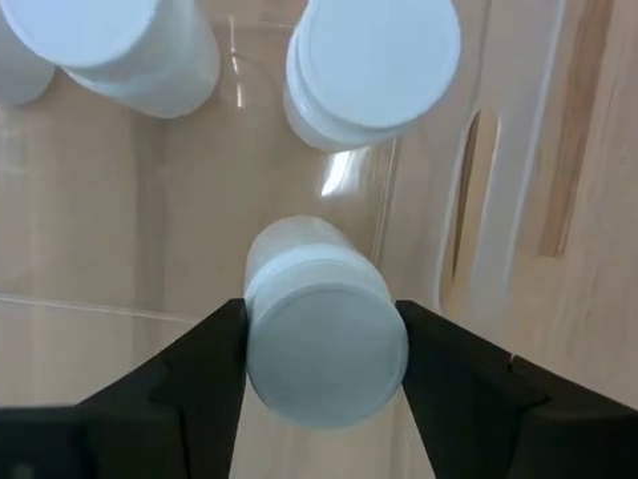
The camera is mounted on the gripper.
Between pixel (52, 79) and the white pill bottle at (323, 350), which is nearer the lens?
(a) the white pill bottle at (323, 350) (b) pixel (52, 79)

a

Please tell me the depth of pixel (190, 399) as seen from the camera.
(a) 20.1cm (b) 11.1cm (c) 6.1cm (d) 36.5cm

c

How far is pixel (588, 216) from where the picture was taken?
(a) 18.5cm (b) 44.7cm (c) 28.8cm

a

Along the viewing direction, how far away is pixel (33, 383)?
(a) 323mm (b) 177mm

b

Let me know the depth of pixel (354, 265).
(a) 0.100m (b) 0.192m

a

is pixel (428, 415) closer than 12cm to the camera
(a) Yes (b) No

a

